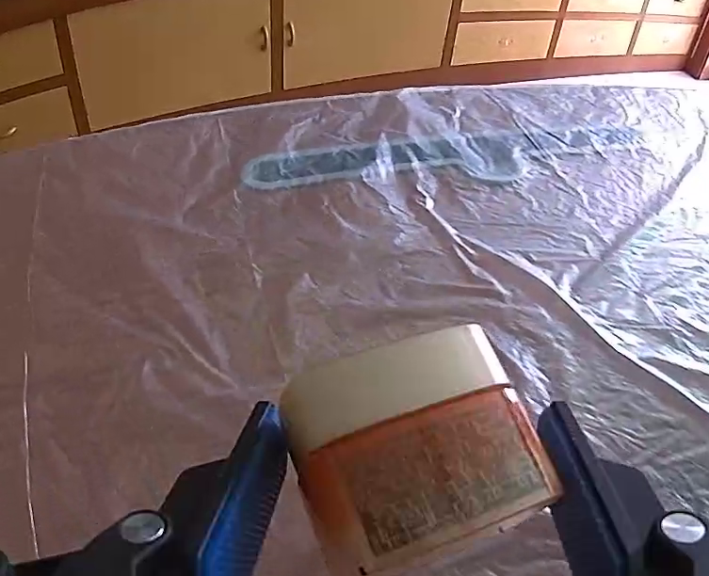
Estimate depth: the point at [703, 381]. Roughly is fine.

Somewhere near 0.22 meters.

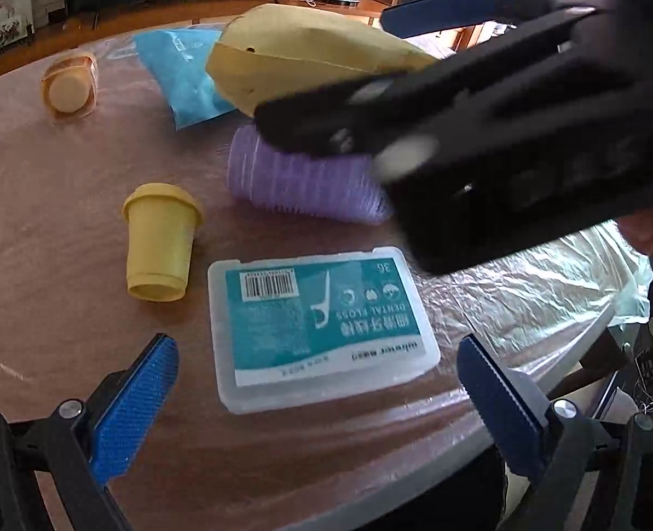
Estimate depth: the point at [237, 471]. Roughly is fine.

Somewhere near 0.10 meters.

